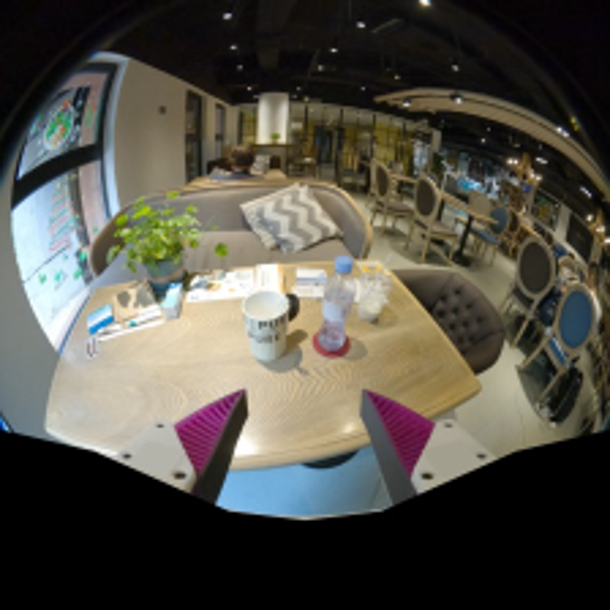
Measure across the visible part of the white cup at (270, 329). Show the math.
True size ≈ 14.3 cm
Edges: (270, 292), (270, 360)
Size in the image = 360 − 292 = 68 px
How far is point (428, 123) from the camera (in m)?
4.402
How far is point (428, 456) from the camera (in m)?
0.070
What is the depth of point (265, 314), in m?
0.493
